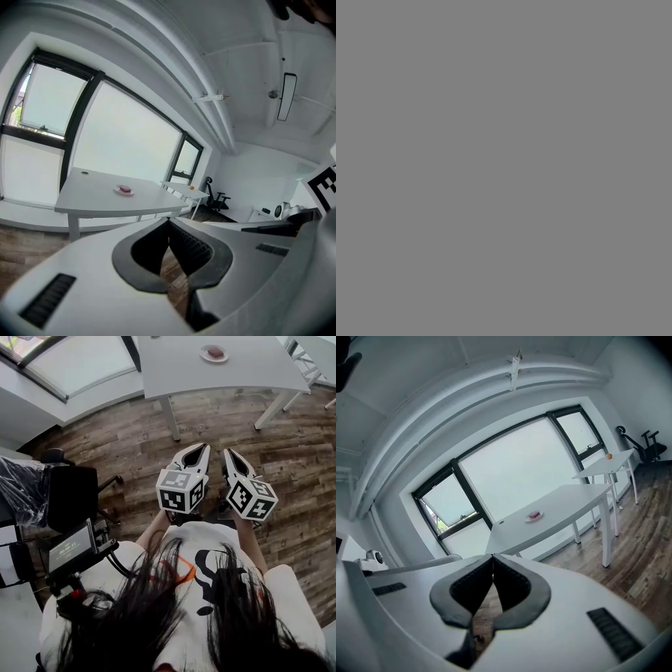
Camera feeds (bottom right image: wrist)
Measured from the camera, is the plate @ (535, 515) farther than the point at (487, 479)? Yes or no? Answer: no
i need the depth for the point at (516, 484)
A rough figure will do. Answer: 136 centimetres from the camera.
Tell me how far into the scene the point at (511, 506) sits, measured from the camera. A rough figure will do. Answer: The depth is 140 centimetres.
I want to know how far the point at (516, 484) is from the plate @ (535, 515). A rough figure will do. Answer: Roughly 77 centimetres.
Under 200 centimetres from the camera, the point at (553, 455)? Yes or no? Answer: yes
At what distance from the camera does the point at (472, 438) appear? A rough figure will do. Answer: Estimated at 100 centimetres.
